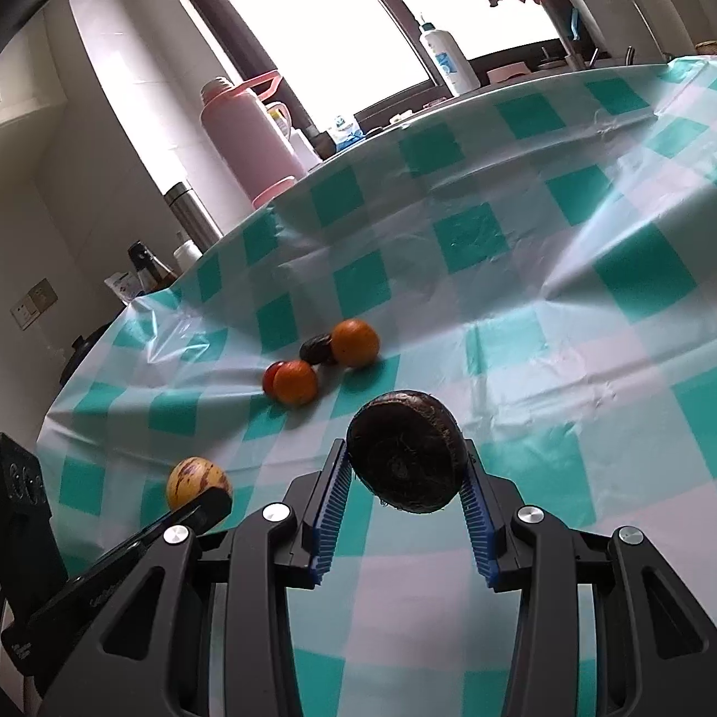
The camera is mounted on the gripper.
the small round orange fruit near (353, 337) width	4.1 centimetres
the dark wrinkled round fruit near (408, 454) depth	10.3 centimetres
